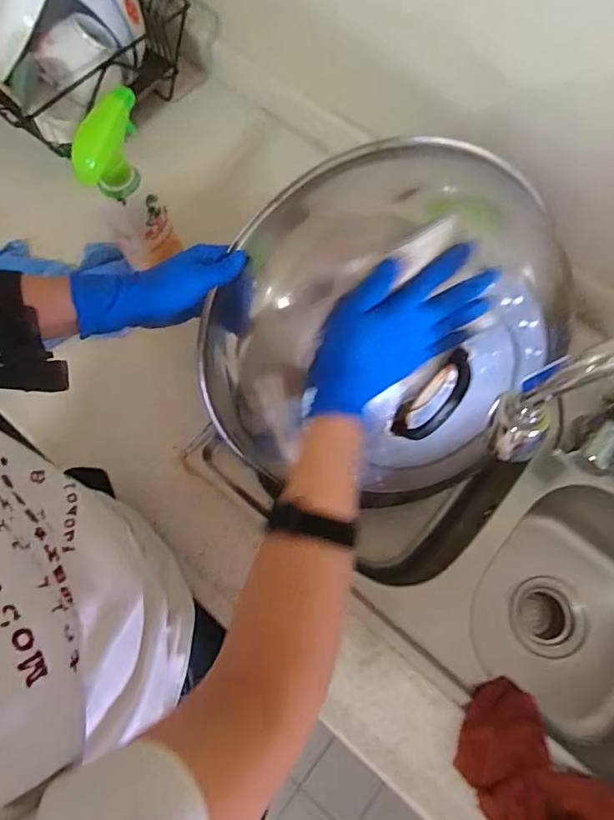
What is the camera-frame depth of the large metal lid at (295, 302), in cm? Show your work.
Edges: (202, 321), (571, 321)
True size across the view ≈ 36.2 cm
Apparent size = 571 - 202 = 369 px
Focal length ≈ 490 px
Depth = focal length * true size / apparent size = 490 * 36.2 / 369 = 48.1 cm
